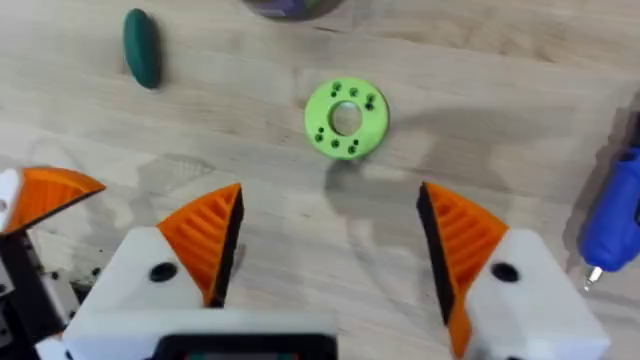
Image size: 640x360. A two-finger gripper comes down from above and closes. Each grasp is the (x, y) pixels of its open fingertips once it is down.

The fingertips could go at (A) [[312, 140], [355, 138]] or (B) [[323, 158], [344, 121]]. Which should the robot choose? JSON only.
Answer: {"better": "B", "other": "finger_hits_object"}

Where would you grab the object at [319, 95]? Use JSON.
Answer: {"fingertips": [[325, 163], [346, 121]]}

